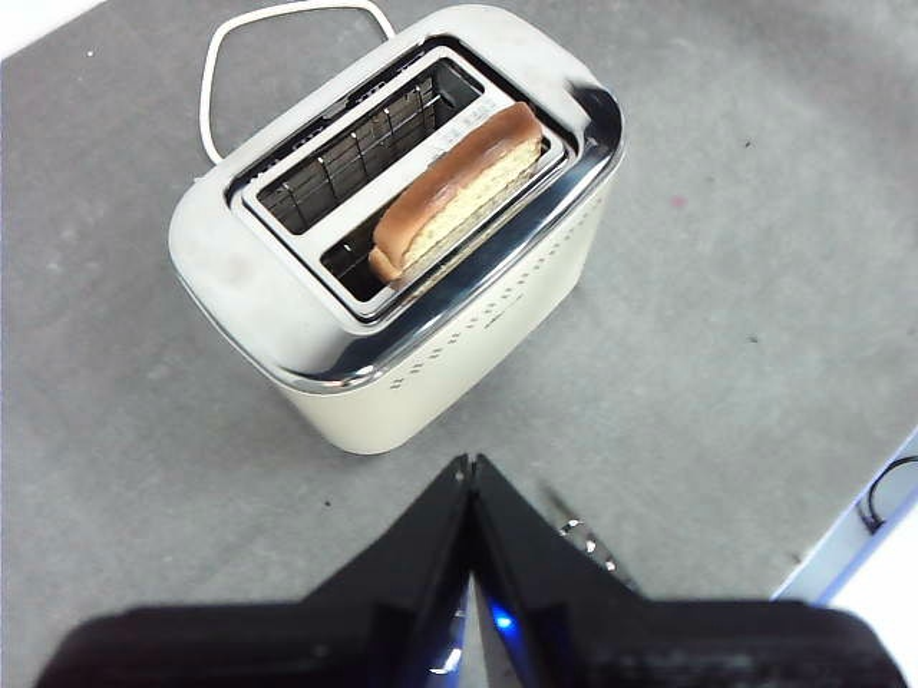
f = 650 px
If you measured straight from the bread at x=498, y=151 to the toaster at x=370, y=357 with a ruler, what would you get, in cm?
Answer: Roughly 11.9cm.
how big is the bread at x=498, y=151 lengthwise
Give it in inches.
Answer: Around 4.3in, longest side.
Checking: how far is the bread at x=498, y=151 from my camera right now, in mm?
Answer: Its depth is about 320mm.
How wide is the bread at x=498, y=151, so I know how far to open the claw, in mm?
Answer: About 32mm across.
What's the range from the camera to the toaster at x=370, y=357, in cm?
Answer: The depth is 31.6cm.
